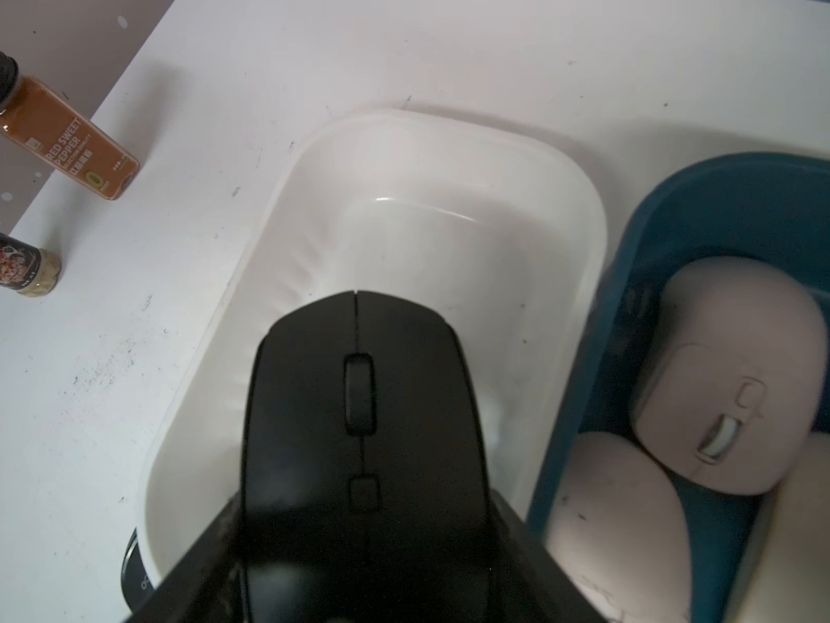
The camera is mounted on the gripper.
Prompt: How far is it from the fingertips to the black mouse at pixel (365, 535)? Use cm.
Response: 2.4

